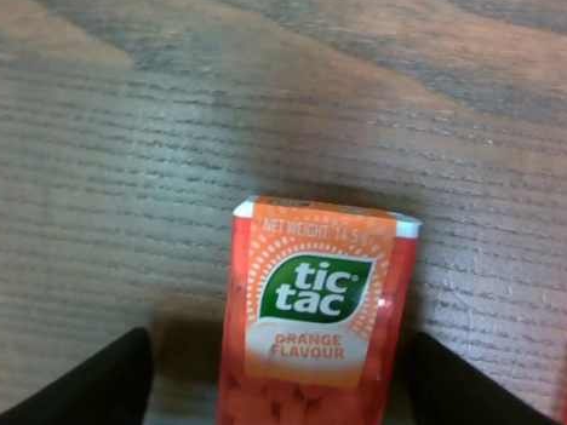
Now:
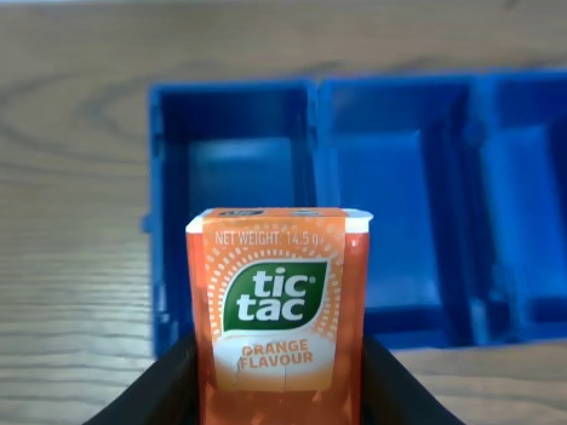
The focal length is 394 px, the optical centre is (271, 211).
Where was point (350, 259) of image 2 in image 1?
moved
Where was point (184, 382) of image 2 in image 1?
on the gripper
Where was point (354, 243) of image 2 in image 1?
moved
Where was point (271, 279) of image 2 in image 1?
moved
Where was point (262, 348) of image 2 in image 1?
moved
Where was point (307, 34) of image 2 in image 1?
out of view
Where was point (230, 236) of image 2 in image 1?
moved
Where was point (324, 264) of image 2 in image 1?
moved
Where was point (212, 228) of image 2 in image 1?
moved
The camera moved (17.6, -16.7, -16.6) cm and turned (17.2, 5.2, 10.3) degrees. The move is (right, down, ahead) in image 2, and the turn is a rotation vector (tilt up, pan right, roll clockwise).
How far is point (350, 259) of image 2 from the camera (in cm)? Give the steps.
In image 1: it moved, so can't triangulate
Depth by eye ≈ 7.9 cm
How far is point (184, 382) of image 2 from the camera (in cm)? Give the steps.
In image 1: it moves with the camera, so can't triangulate
Depth by eye ≈ 8.0 cm
